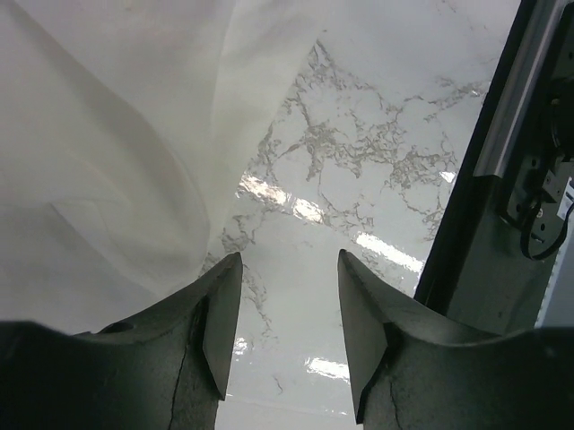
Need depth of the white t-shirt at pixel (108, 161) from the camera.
I'd say 15.3 cm.

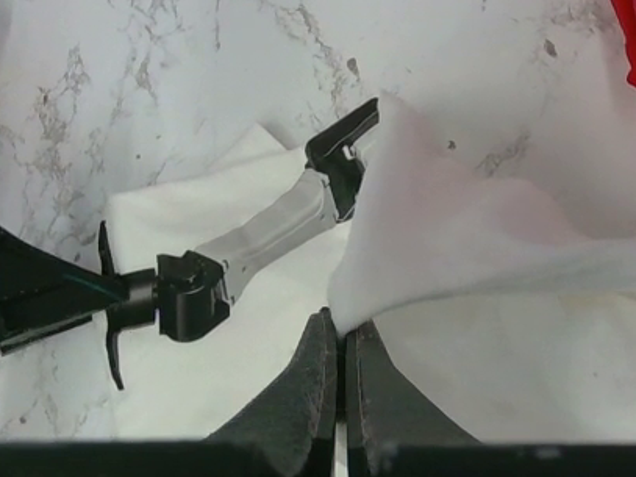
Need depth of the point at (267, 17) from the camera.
I'd say 45.9 cm.

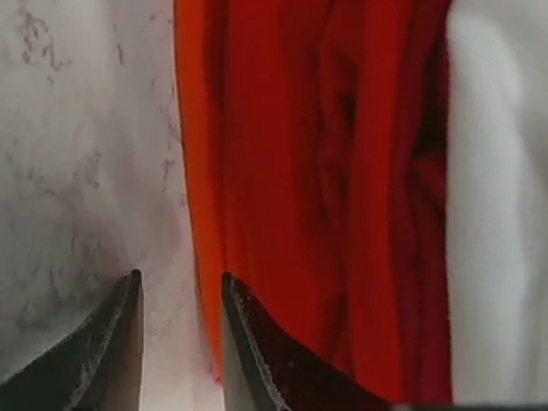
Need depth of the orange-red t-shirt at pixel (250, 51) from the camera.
I'd say 14.0 cm.

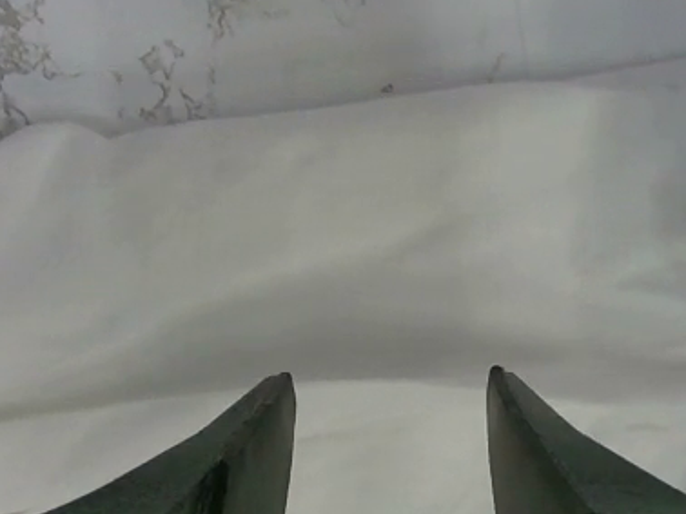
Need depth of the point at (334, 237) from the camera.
I'd say 23.4 cm.

